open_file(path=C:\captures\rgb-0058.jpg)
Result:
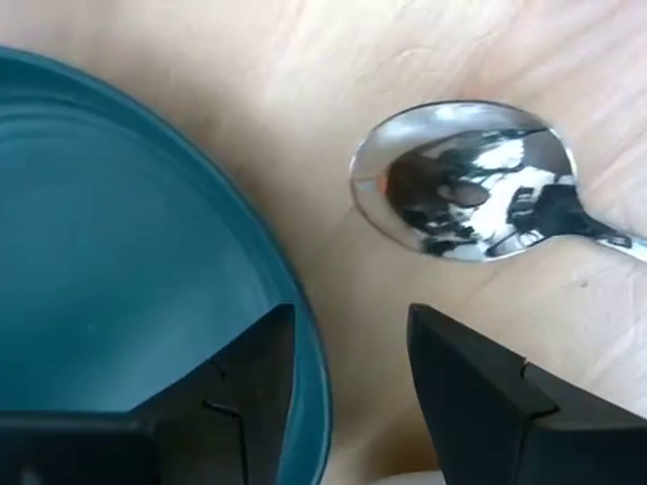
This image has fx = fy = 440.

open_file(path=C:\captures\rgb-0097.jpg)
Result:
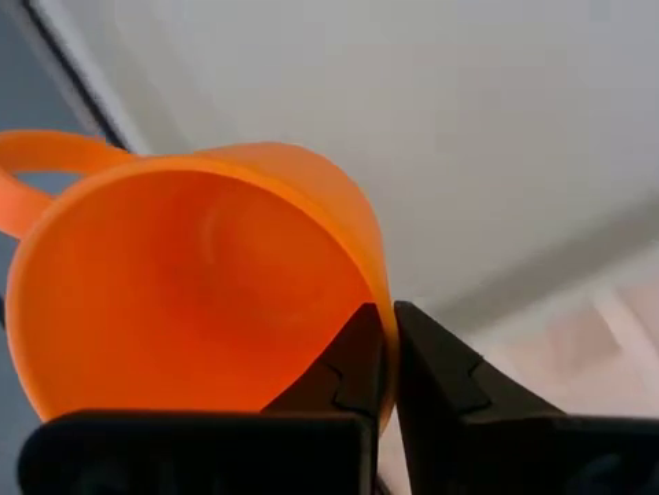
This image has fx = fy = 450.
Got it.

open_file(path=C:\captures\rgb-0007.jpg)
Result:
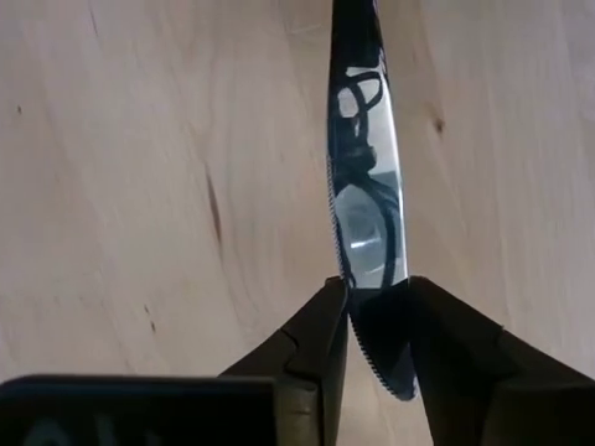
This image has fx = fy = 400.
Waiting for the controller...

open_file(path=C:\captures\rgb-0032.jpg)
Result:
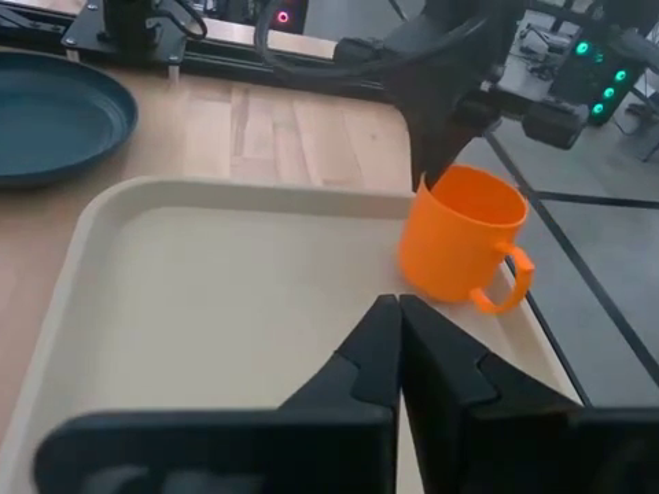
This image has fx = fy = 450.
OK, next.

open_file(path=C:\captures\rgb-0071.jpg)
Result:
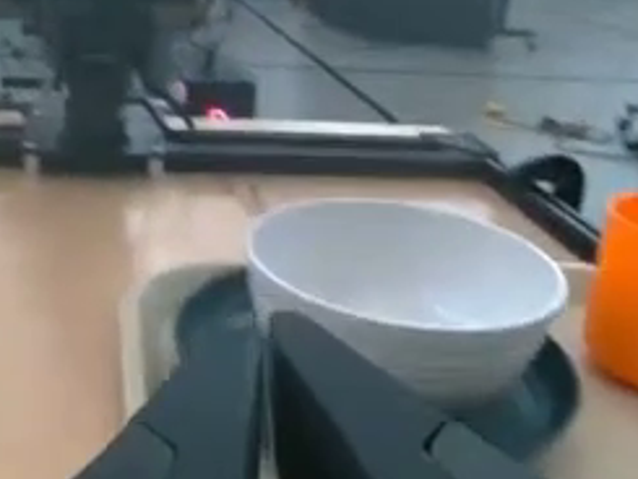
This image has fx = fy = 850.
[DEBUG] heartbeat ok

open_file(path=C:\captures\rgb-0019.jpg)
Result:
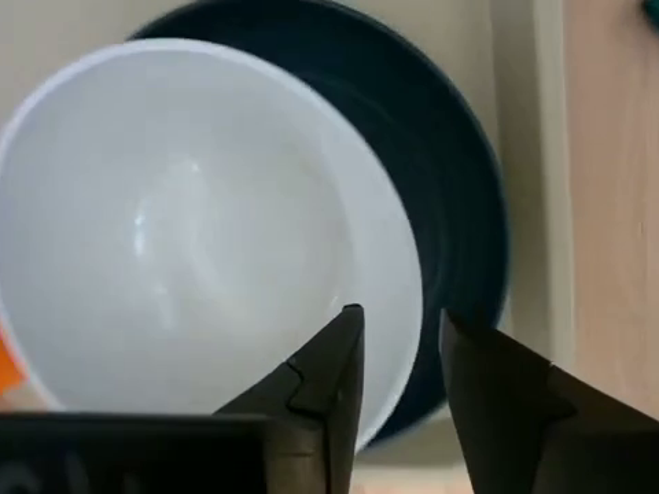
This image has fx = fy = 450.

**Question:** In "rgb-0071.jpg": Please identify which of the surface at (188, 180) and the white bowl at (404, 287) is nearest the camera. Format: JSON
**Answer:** {"estimate": "white bowl at (404, 287)"}

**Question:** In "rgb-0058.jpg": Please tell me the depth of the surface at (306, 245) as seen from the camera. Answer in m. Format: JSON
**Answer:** {"estimate_m": 0.142}

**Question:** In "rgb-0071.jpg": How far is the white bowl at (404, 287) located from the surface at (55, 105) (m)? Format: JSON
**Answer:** {"estimate_m": 0.396}

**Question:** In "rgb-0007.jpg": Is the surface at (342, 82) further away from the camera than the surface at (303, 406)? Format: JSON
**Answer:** {"estimate": true}

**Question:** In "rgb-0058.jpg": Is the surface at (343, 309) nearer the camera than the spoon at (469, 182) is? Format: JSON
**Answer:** {"estimate": false}

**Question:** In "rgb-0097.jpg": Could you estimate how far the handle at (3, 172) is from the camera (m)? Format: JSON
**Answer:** {"estimate_m": 0.112}

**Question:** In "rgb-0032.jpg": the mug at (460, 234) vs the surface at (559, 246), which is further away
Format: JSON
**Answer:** {"estimate": "surface at (559, 246)"}

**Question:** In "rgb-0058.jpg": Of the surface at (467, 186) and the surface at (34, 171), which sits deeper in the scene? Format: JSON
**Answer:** {"estimate": "surface at (34, 171)"}

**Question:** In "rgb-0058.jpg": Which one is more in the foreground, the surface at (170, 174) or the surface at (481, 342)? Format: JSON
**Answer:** {"estimate": "surface at (481, 342)"}

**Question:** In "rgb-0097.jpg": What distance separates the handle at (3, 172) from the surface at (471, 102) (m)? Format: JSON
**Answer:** {"estimate_m": 0.181}

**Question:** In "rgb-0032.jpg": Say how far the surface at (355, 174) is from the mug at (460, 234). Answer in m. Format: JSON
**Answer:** {"estimate_m": 0.196}

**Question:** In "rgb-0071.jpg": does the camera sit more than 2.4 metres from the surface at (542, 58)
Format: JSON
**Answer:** {"estimate": true}

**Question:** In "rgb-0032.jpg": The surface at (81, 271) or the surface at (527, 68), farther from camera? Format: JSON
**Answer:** {"estimate": "surface at (527, 68)"}

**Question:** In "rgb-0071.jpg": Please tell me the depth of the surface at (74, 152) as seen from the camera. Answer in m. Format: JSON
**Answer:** {"estimate_m": 0.699}

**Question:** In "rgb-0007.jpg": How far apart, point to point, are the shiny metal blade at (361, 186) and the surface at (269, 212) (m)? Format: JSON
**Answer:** {"estimate_m": 0.071}

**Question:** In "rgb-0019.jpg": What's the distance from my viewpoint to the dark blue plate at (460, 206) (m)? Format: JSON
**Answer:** {"estimate_m": 0.175}

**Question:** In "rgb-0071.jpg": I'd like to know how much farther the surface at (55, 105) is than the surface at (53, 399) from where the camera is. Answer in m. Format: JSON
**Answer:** {"estimate_m": 0.317}

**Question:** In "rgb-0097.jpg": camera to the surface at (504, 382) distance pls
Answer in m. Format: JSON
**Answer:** {"estimate_m": 0.067}

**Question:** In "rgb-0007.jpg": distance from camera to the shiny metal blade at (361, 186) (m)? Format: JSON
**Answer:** {"estimate_m": 0.091}

